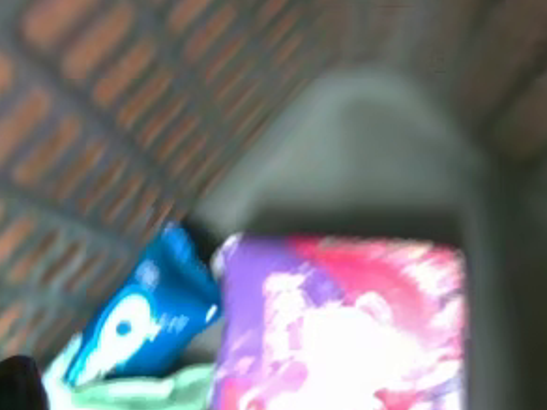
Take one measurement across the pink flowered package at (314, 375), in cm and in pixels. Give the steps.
Actual span ≈ 11.8 cm
Opposite edges: (218, 374), (464, 379)
Apparent span = √((464 − 218)² + (379 − 374)²) = 246 px
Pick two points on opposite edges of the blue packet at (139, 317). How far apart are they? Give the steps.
Actual span ≈ 4.5 cm
Opposite edges: (113, 297), (183, 350)
Apparent span = √((183 − 113)² + (350 − 297)²) = 88 px
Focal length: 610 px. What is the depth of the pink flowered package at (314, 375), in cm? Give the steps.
Distance from the camera = focal length × actual span ÷ apparent span = 610 × 11.8 ÷ 246 = 29.3 cm
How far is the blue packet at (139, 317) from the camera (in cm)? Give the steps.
Distance from the camera = focal length × actual span ÷ apparent span = 610 × 4.5 ÷ 88 = 31.2 cm
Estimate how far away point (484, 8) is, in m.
0.292
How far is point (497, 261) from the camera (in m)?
0.360
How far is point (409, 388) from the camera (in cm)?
28.8
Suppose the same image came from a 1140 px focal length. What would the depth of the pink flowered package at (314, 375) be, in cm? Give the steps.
Distance from the camera = focal length × actual span ÷ apparent span = 1140 × 11.8 ÷ 246 = 54.7 cm
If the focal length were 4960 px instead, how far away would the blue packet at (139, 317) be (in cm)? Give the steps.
Distance from the camera = focal length × actual span ÷ apparent span = 4960 × 4.5 ÷ 88 = 253.6 cm
